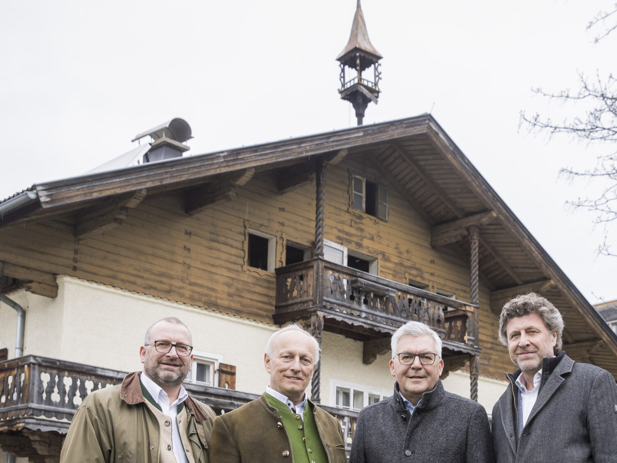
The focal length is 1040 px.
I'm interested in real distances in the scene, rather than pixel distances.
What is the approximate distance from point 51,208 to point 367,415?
1102 centimetres

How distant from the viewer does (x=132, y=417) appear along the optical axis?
16.7ft

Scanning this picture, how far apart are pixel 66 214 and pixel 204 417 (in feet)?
41.6

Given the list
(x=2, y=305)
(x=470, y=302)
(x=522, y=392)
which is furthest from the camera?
(x=470, y=302)

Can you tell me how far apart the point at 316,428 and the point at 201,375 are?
1396 centimetres

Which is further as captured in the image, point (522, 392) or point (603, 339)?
point (603, 339)

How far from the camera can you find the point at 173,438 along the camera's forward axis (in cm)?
521

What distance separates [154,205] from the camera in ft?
61.9

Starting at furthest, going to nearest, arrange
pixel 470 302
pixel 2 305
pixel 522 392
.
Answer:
pixel 470 302 > pixel 2 305 > pixel 522 392

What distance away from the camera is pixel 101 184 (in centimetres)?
1624

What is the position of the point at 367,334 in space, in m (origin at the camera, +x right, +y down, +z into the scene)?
(1.22, 2.13, 21.46)

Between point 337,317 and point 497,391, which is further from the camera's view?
point 497,391

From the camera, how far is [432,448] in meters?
5.24

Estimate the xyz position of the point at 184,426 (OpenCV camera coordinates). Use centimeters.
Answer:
(-63, 98, 525)

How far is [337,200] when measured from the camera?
22196 millimetres

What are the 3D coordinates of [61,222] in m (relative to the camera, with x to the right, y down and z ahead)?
(-4.06, -0.15, 17.49)

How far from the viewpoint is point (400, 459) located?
5302mm

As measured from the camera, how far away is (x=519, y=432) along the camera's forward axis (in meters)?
5.05

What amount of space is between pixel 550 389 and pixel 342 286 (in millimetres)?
14922

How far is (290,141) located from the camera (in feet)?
63.6

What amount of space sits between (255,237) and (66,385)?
6.08 meters

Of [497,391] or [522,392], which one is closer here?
[522,392]

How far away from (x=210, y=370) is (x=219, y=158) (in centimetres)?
392
